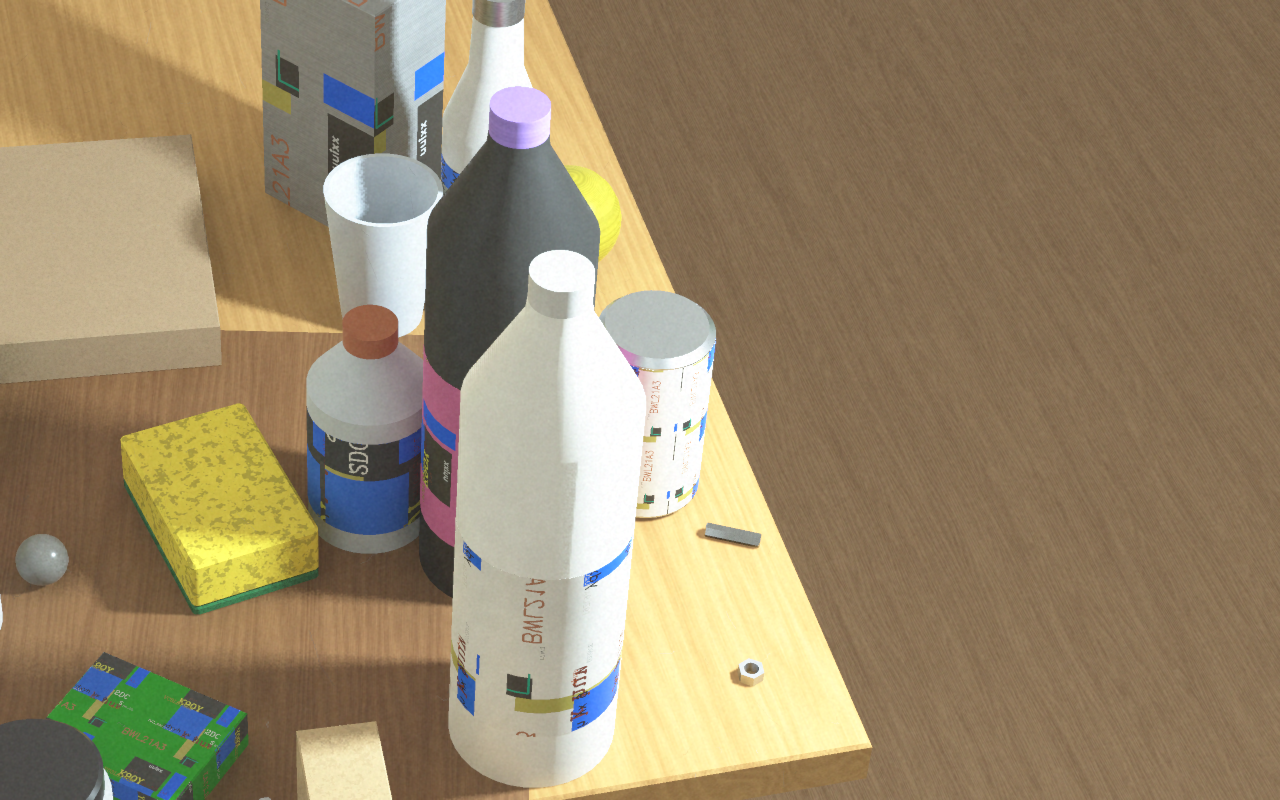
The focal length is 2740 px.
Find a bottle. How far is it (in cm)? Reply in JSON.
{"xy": [365, 436], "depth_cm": 147.7}
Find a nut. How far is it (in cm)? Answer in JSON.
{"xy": [753, 668], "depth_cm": 149.0}
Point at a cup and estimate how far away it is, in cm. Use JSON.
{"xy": [381, 232], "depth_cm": 160.3}
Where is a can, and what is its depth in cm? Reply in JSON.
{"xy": [671, 387], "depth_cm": 150.3}
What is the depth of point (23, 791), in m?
1.24
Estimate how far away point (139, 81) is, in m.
1.85
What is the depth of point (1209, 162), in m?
3.21
